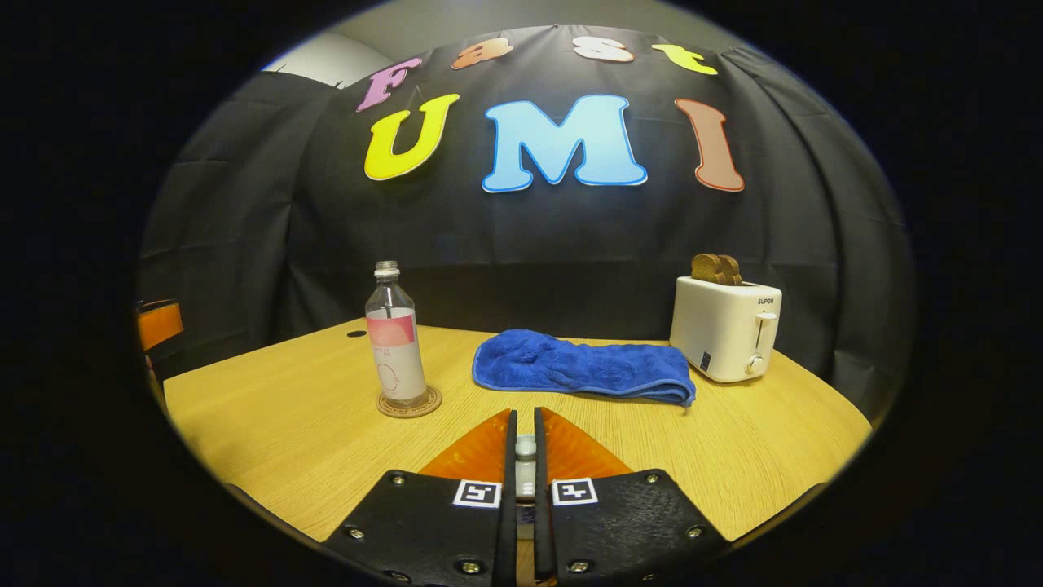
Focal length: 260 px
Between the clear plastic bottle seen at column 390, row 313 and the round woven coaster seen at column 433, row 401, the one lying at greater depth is the round woven coaster.
